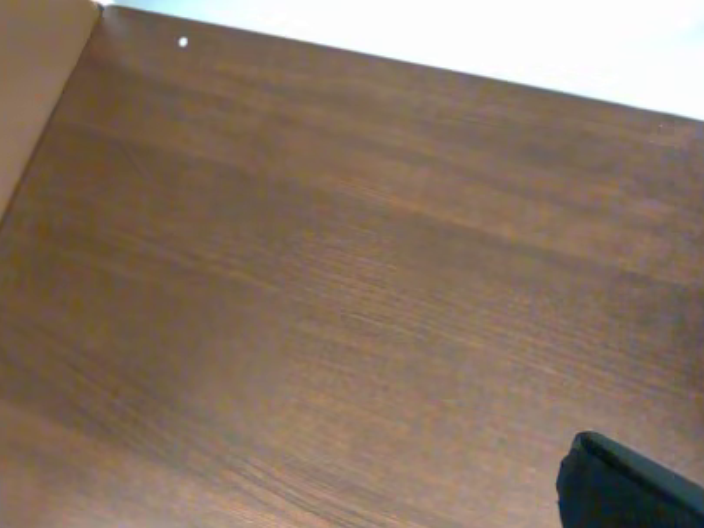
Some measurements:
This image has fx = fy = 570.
the spot at <644, 200> distance to camera - 20.0 in
the spot at <546, 315> distance to camera - 19.0 in
the spot at <200, 369> distance to camera - 18.9 in
the spot at <421, 440> distance to camera - 18.0 in
the spot at <33, 191> distance to camera - 21.2 in
the spot at <117, 282> distance to camera - 20.0 in
estimated depth of the spot at <517, 117> - 21.1 in
point-to-point distance the spot at <117, 282>–the spot at <546, 315> - 14.9 in
